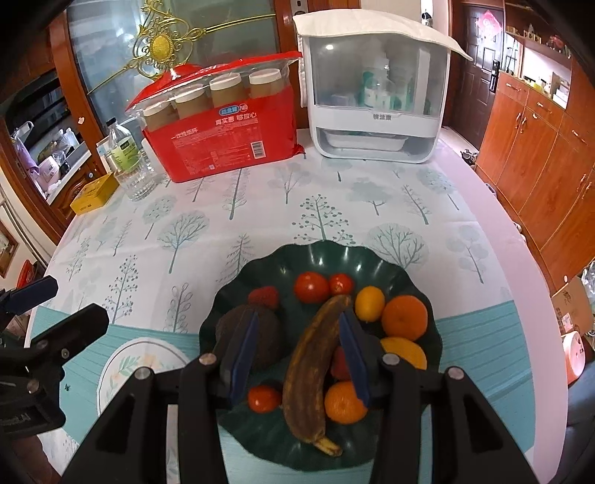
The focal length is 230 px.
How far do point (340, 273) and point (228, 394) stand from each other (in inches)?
7.50

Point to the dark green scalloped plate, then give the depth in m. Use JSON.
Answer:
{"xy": [385, 277], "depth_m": 0.235}

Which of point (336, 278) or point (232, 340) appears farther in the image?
point (336, 278)

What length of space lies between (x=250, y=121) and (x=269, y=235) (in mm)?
210

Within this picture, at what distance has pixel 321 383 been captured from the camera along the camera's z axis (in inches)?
6.58

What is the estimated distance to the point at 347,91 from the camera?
305 mm

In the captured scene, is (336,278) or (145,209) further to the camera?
(145,209)

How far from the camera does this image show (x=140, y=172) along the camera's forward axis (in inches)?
15.60

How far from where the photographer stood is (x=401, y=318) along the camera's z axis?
7.26 inches

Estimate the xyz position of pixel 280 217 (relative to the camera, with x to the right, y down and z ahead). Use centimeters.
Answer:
(-2.6, -5.7, 33.1)

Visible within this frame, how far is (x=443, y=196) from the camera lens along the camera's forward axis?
0.332 m

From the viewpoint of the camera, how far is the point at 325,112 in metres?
0.324

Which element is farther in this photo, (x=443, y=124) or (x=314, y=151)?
(x=443, y=124)

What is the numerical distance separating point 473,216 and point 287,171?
0.347 metres

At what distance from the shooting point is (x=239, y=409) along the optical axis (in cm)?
17.1

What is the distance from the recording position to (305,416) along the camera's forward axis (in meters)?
0.150

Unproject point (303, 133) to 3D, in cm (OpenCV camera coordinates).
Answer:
(1.2, -30.0, 49.9)

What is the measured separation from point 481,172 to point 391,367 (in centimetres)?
224.0

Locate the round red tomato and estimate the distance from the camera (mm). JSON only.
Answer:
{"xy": [311, 286], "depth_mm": 225}
